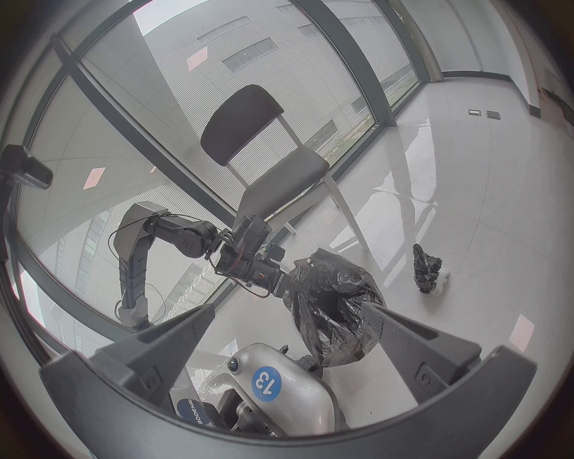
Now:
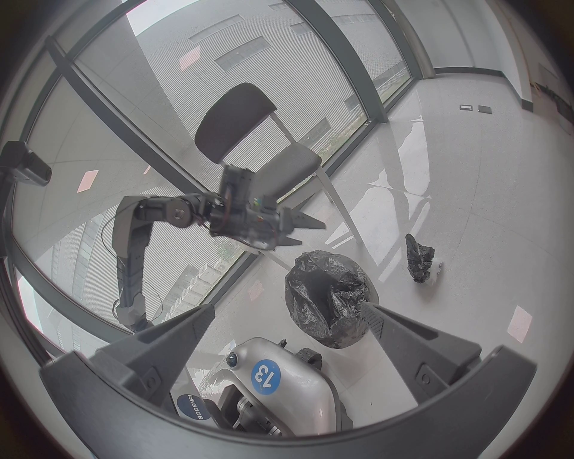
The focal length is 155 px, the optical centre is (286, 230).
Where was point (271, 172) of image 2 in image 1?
[277, 175]
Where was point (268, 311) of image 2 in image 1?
[270, 315]
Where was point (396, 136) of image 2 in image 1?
[404, 141]
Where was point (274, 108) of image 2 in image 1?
[281, 110]
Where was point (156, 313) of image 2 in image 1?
[157, 313]
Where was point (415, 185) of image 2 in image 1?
[422, 191]
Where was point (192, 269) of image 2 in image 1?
[196, 268]
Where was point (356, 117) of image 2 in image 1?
[363, 119]
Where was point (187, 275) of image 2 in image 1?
[191, 273]
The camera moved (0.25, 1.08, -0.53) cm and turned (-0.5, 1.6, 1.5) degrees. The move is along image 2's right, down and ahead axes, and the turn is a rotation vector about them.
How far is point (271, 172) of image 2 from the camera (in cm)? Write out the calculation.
Match in image 1: (277, 175)
Lens distortion: small
Corrected for the turn = (277, 175) rotated by (0.5, -1.6, -1.5) degrees = (271, 174)
Parallax in y = 174 - 172 = 2 px, too small to triangulate
Depth: about 54.9 cm
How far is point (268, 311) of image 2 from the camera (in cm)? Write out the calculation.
Match in image 1: (270, 315)
Lens distortion: too large to triangulate
Depth: about 75.1 cm
